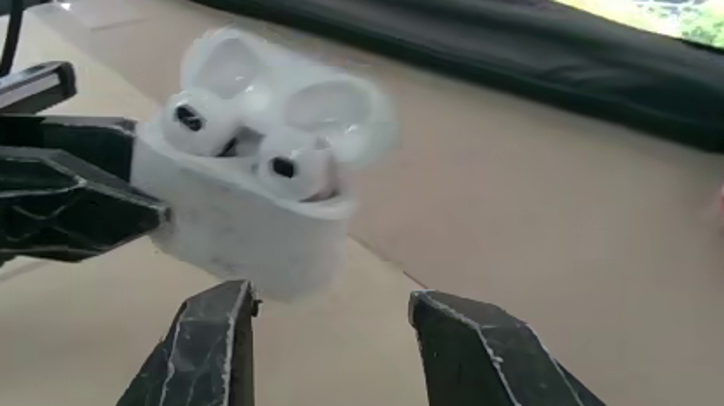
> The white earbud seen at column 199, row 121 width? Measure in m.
0.02 m
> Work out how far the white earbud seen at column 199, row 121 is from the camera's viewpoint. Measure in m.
0.17 m
